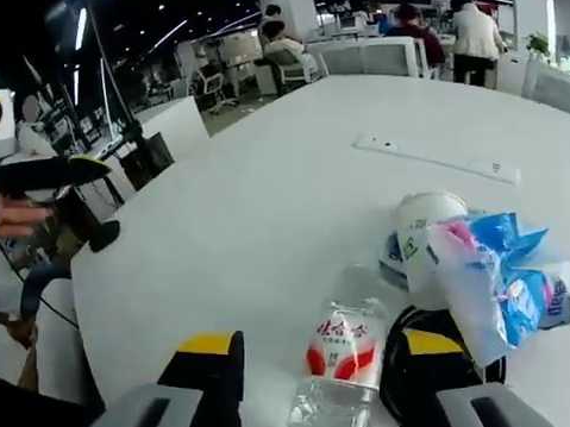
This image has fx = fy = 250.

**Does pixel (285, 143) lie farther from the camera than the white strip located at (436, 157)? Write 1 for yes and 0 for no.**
1

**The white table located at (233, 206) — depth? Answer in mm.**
409

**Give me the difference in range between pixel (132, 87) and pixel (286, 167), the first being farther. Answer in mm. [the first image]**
3815

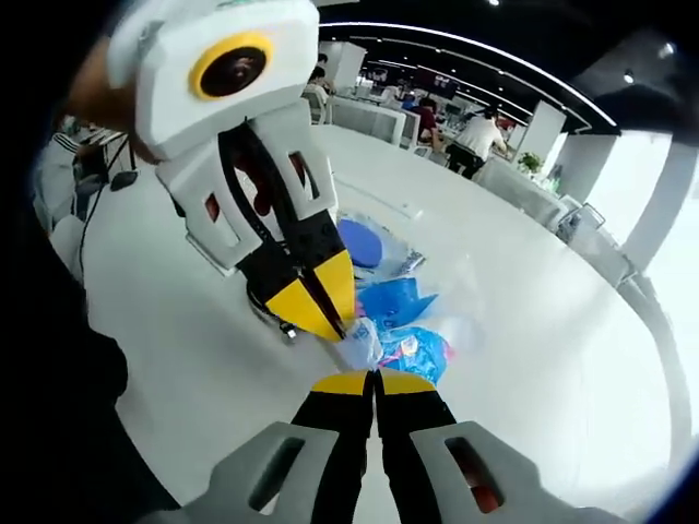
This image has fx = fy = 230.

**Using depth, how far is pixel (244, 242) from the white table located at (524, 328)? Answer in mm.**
412

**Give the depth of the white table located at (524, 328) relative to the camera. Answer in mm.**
323

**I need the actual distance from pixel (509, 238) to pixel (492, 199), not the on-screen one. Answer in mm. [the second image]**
330

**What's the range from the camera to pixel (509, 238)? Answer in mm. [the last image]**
570

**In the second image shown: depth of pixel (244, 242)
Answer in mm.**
96

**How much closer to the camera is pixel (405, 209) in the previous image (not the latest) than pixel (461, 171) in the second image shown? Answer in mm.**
2158

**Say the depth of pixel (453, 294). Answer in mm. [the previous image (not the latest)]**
119

